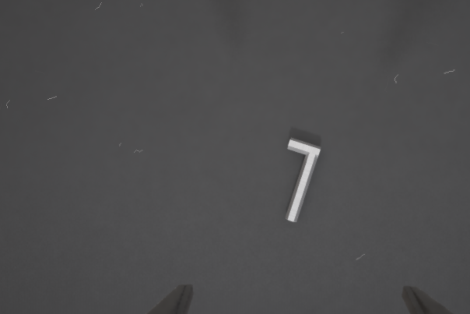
Operator: How far to go forward till I'm level with the hex key, in inches? Leave out the unit.
Robot: 3
Operator: Moving forward 11 inches along where it's aimed, does the hand stay short of the spot at (149, 111)?
Robot: no
Operator: From fingertips to the spot at (379, 88), what's the distance, in inches? Leave out the unit.
Robot: 5
Operator: pointing line of jaws within 1 inch of the hex key
Robot: yes
Operator: how far do the fingers have to go forward to get to the spot at (327, 53)
(Unit: inches) Leave out the unit.
Robot: 5
Operator: If the end effector should aim straight at the spot at (327, 53), what in-plane move is needed, in inches?
Robot: right by 1, up by 3
Operator: In the photo, does the spot at (149, 111) appear to the left of the hand?
Robot: yes
